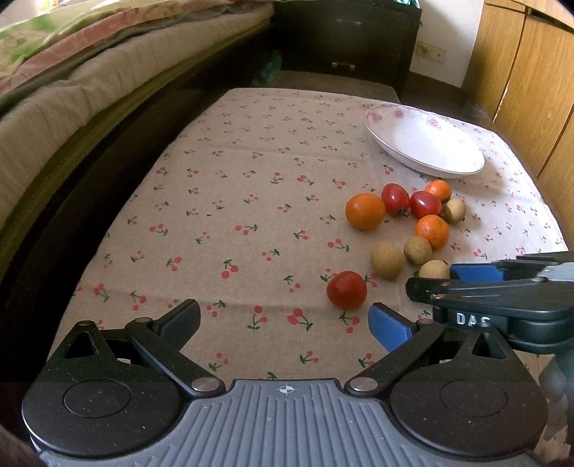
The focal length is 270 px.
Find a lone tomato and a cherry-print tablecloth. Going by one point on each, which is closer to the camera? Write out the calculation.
Lone tomato: at (347, 289), depth ≈ 18.1 cm
Cherry-print tablecloth: at (233, 179), depth ≈ 27.8 cm
Depths: 18.1 < 27.8
Answer: lone tomato
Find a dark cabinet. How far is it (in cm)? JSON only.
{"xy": [344, 40], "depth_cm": 82.7}
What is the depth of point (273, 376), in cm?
16.2
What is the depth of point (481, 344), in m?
0.071
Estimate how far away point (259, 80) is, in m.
0.855
